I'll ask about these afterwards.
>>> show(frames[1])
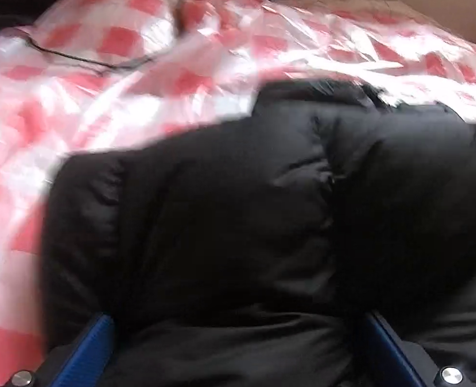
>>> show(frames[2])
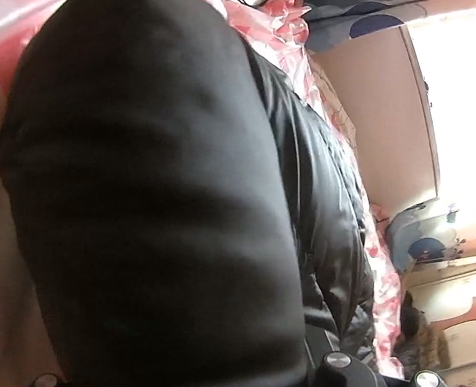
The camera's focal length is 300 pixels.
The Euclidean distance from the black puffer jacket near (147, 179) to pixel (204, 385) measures 2 in.
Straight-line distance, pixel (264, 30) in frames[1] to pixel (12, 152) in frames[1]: 16 in.
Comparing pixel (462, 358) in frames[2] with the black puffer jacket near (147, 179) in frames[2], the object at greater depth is pixel (462, 358) in frames[2].
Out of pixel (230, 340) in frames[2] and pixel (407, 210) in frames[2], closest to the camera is pixel (230, 340) in frames[2].
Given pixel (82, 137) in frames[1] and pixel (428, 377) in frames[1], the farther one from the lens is pixel (82, 137) in frames[1].
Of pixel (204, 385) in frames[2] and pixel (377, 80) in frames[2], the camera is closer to pixel (204, 385) in frames[2].
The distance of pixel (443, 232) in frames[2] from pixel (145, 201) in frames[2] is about 65 in.
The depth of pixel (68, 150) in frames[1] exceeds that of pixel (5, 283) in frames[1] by 4 in.
